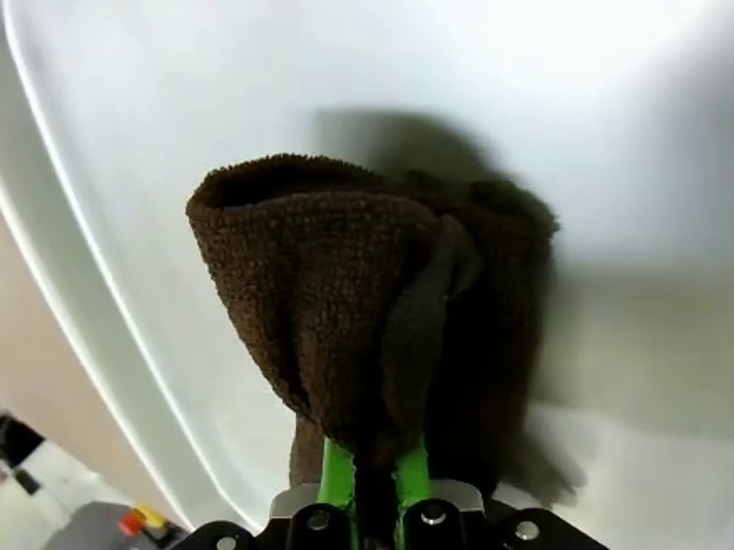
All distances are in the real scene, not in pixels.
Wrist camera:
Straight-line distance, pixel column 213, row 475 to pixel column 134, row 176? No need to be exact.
About 20 cm.

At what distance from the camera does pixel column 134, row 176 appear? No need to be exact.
About 21 cm.

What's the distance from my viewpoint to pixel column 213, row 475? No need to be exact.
About 34 cm.

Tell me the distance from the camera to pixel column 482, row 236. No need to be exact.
About 13 cm.

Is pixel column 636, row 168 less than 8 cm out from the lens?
No.

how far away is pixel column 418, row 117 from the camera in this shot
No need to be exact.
About 13 cm.

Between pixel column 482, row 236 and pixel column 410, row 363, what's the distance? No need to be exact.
About 3 cm.

